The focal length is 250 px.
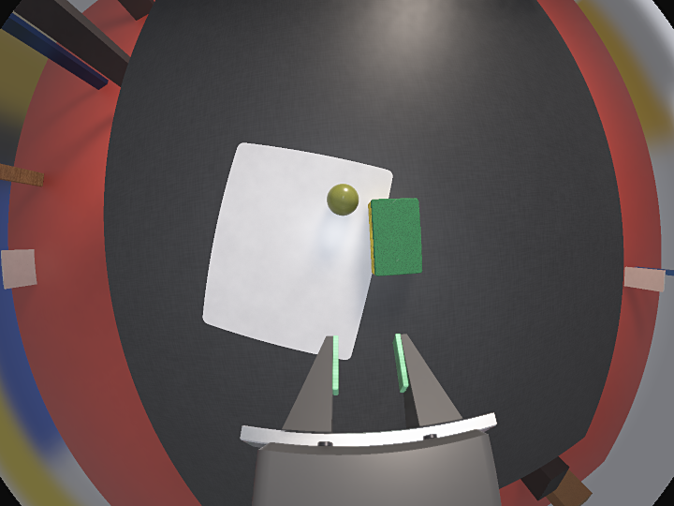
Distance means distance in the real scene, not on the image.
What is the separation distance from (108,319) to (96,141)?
4.666ft

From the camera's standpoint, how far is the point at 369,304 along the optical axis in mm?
328

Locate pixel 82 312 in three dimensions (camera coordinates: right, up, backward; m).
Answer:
(-2.083, -0.487, -1.263)

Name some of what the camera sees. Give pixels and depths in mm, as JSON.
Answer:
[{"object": "sponge", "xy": [395, 236], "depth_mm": 294}, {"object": "ball", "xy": [343, 200], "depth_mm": 284}]

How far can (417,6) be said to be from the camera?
31.1 centimetres

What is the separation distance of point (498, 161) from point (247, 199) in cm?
38.3

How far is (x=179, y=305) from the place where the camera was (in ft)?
1.068

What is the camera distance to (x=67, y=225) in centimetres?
123.9

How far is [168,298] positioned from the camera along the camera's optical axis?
0.325m

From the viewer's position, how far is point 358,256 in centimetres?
32.5

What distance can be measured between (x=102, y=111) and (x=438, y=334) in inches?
104.08

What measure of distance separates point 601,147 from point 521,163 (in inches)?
13.59

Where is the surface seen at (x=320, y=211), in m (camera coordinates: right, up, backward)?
(-0.021, 0.054, -0.323)

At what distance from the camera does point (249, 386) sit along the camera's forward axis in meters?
0.331

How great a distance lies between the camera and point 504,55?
0.316m
